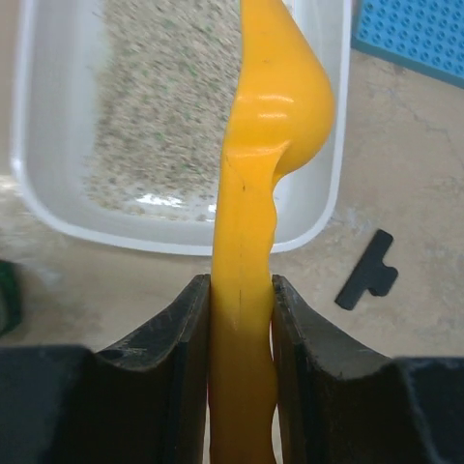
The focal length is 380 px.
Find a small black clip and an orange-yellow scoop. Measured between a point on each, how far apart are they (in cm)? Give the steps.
Small black clip: at (365, 272), depth ≈ 43.0 cm
Orange-yellow scoop: at (257, 145), depth ≈ 14.8 cm
Difference in the image plane ≈ 15.1 cm
Depth difference = 43.0 − 14.8 = 28.2 cm
Distance = √(difference in the image plane² + depth difference²) = √(15.1² + 28.2²) = 32.0 cm
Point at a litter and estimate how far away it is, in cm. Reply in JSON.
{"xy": [161, 116], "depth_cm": 38.8}
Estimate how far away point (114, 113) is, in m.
0.381
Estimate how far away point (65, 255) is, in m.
0.372
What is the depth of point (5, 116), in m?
0.364
